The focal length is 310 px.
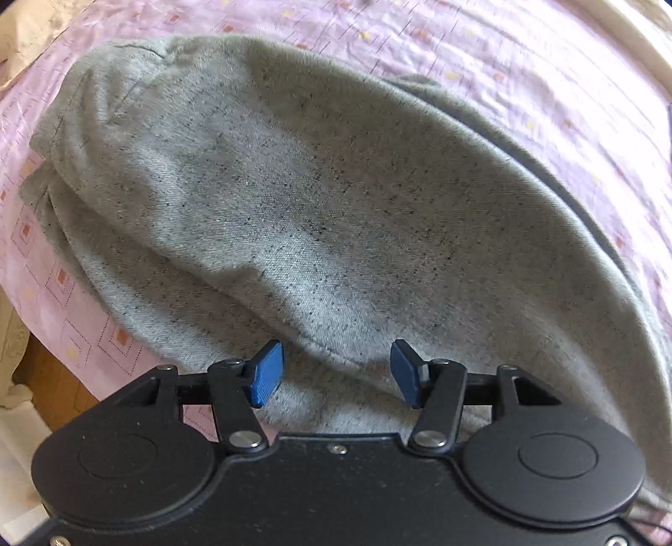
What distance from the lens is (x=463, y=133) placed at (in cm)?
14.1

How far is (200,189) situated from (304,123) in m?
0.062

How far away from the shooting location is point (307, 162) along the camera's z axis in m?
0.145

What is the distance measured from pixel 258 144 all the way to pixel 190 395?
4.71 inches

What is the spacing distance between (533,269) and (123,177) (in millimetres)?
226

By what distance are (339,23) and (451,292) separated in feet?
0.733

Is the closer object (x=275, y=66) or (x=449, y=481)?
(x=449, y=481)

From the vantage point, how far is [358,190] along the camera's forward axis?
144 millimetres

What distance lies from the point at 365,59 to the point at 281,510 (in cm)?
24.4

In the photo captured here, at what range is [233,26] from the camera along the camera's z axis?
18.9cm

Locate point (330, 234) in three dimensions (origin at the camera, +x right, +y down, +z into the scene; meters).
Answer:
(-0.004, -0.018, 0.142)

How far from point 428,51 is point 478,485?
263 mm

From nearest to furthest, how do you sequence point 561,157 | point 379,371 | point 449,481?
point 449,481 < point 379,371 < point 561,157

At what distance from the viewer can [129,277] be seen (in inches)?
5.56

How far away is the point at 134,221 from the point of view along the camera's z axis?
138 mm

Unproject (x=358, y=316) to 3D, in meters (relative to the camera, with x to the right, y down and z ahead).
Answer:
(0.009, 0.018, 0.140)

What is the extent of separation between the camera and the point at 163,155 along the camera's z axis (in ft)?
0.458

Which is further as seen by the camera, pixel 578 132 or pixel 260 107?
pixel 578 132

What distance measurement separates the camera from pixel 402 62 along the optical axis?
0.187 metres

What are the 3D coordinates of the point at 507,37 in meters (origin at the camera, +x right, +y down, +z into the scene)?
(0.166, -0.235, 0.209)

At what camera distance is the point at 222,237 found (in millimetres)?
139

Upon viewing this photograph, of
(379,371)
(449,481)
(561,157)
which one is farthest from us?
(561,157)

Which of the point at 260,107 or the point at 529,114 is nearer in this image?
the point at 260,107
